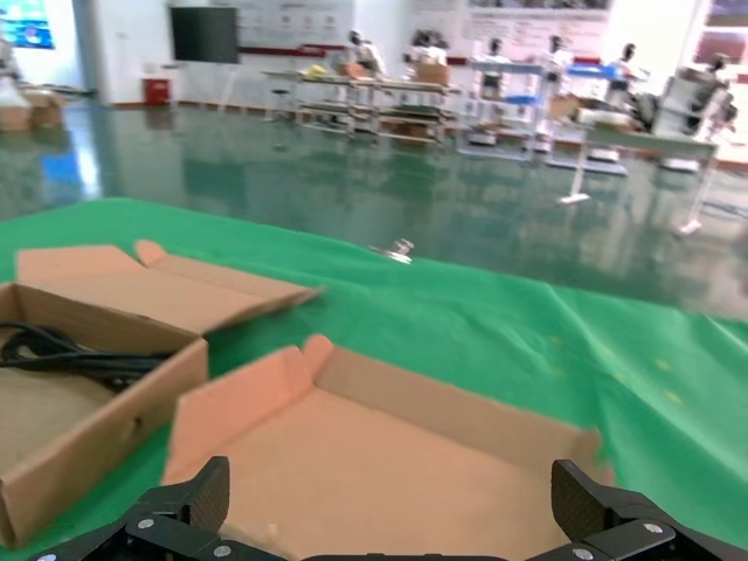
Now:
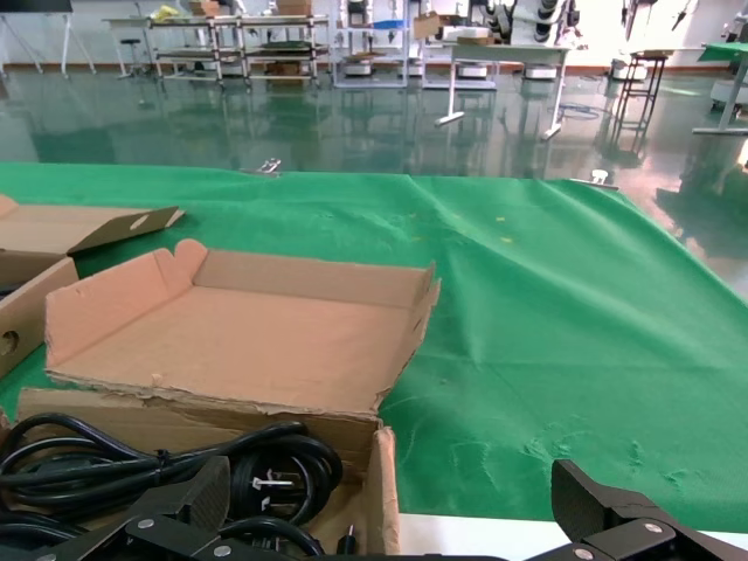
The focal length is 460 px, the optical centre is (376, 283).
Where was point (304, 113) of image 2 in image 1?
[423, 174]
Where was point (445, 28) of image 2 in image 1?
[582, 111]
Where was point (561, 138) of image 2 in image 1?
[697, 237]
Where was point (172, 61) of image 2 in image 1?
[311, 112]
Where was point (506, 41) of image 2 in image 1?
[647, 130]
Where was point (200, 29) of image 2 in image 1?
[341, 87]
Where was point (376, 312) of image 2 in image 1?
[519, 477]
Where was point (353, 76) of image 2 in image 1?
[477, 144]
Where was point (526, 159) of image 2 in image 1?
[650, 250]
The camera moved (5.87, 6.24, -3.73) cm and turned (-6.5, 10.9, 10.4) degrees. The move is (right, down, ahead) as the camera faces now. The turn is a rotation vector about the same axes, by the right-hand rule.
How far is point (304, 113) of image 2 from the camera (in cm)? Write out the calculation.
Same point in image 1: (423, 174)
Lens distortion: small
With the camera's turn undone = (423, 174) rotated by (6.5, -10.9, -10.4) degrees = (310, 118)
Disparity in x = 310 - 304 = 6 px, too small to triangulate
Depth ≈ 412.5 cm
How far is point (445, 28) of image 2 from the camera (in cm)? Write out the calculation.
Same point in image 1: (582, 111)
Lens distortion: small
With the camera's turn undone = (582, 111) rotated by (6.5, -10.9, -10.4) degrees = (454, 34)
Disparity in x = 454 - 445 = 9 px, too small to triangulate
Depth ≈ 331.7 cm
